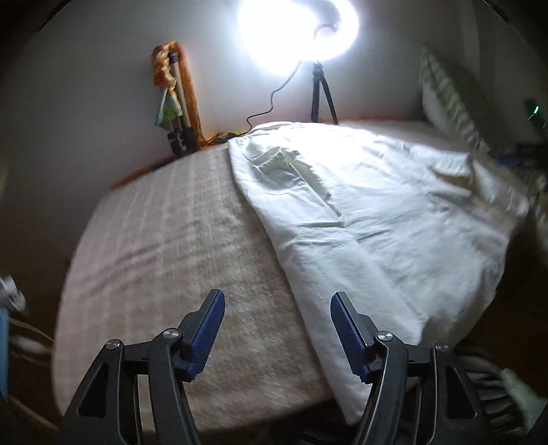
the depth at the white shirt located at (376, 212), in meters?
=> about 0.25 meters
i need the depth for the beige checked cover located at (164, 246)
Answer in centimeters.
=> about 27 centimeters
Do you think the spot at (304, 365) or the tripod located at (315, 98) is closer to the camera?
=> the spot at (304, 365)
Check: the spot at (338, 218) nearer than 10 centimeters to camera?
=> no
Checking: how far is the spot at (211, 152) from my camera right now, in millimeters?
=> about 485 millimeters
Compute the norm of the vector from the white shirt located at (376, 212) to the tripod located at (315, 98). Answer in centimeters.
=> about 47 centimeters
